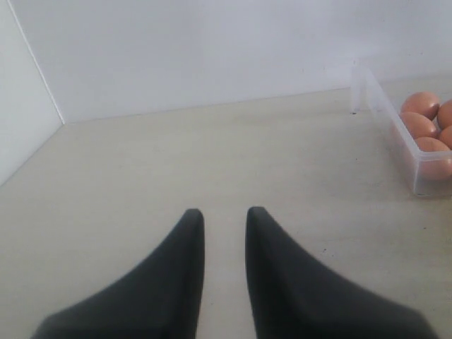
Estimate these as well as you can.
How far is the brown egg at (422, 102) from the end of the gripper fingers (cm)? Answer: 42.8 cm
